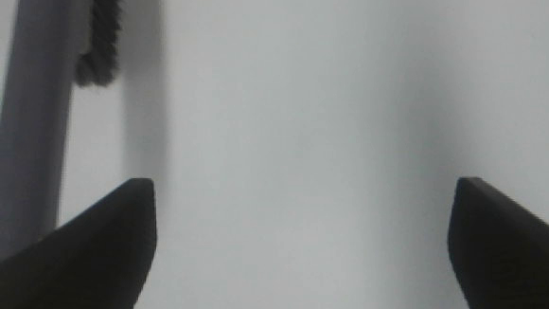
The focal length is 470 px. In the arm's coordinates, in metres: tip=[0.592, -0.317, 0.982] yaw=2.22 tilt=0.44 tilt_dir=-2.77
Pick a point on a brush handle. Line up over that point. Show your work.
Brush handle: pixel (53, 10)
Spot straight below the gripper: (253, 147)
Offset right in the picture ≈ -0.106 m
Offset up in the picture ≈ 0.077 m
Picture right, in the arm's axes = (cos(yaw), sin(yaw)) = (cos(2.22), sin(2.22)) = (-0.605, 0.797)
Picture up, in the arm's axes = (-sin(yaw), cos(yaw)) = (-0.797, -0.605)
Move = offset right · picture right + offset up · picture up = -0.106 · (-0.605, 0.797) + 0.077 · (-0.797, -0.605) = (0.003, -0.131) m
New position = tip + move = (0.592, -0.317) + (0.003, -0.131) = (0.595, -0.448) m
Distance to move = √(0.003² + (-0.131)²) = 0.131 m
Lined up already (within 0.02 m)? 0.131 ≥ 0.02, so no
